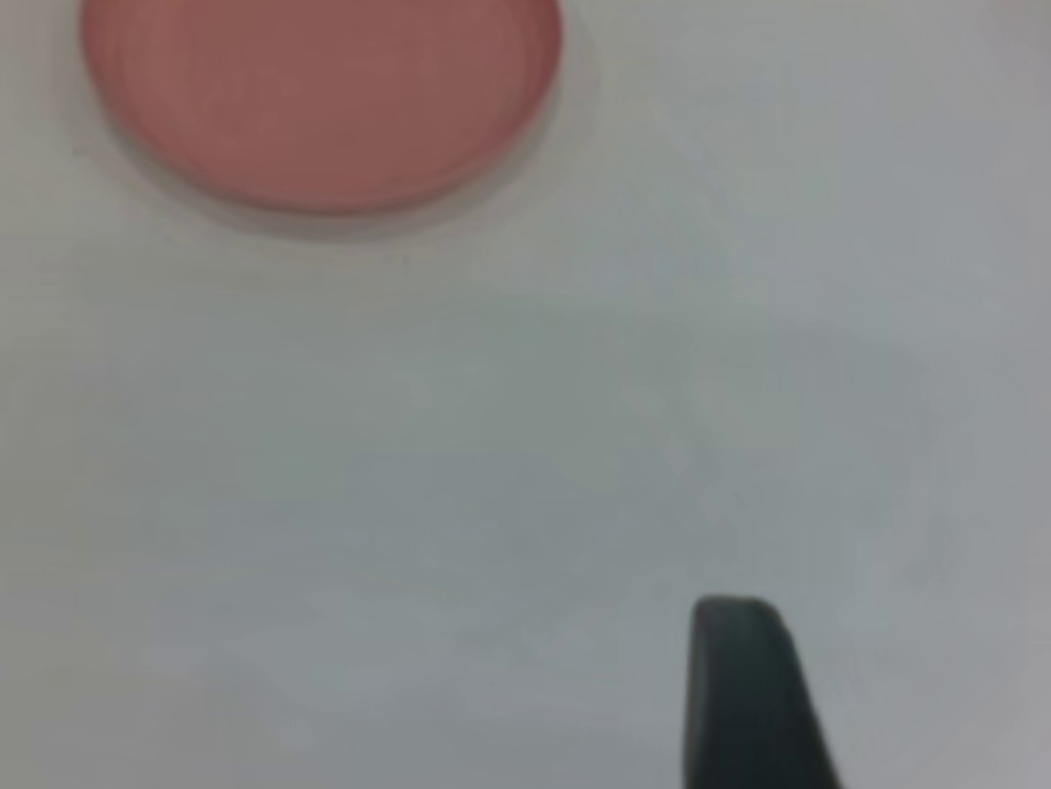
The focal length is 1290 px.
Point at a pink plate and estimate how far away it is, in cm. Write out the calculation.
Position in the image: (322, 33)
Edge pixels: (84, 35), (561, 35)
Size in pixels = 561 - 84 = 477 px
Real size ≈ 20.6 cm
Distance = focal length × real size / size in pixels = 1290 × 20.6 / 477 = 55.7 cm
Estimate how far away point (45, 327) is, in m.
0.50
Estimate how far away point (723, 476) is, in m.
0.48
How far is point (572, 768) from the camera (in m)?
0.43
